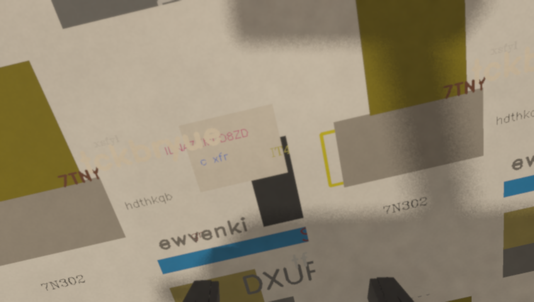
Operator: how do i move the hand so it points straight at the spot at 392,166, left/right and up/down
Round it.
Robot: 0.03 m right, 0.03 m up.
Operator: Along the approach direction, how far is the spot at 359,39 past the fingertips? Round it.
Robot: 0.02 m.
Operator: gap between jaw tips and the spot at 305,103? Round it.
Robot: 0.05 m.
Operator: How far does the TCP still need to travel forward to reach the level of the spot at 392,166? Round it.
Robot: 0.02 m.
